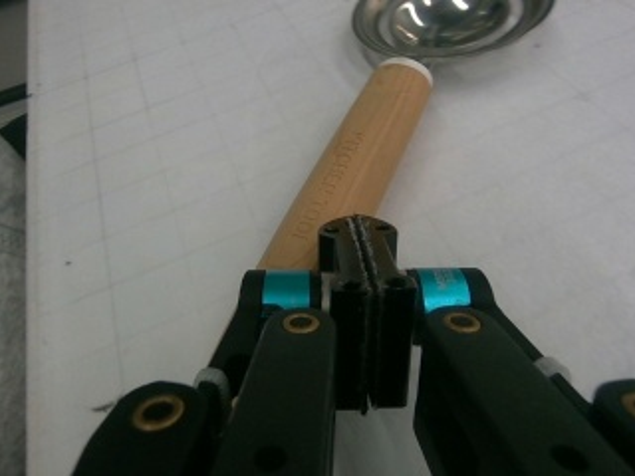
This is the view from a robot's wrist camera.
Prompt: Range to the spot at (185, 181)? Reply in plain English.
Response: The spot at (185, 181) appears at a camera distance of 15.0 centimetres.

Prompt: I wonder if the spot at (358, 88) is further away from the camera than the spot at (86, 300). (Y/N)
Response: Y.

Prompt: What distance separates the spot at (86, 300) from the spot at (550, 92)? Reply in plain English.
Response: Measured in 3D, the distance from the spot at (86, 300) to the spot at (550, 92) is 16.5 centimetres.

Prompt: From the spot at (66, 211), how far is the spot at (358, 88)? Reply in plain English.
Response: A string stretched from the spot at (66, 211) to the spot at (358, 88) would measure 11.5 centimetres.

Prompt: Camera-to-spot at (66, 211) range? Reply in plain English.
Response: Looking through the camera, the spot at (66, 211) is about 15.0 centimetres away.

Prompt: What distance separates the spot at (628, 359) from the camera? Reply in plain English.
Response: The depth at the spot at (628, 359) is 9.8 centimetres.

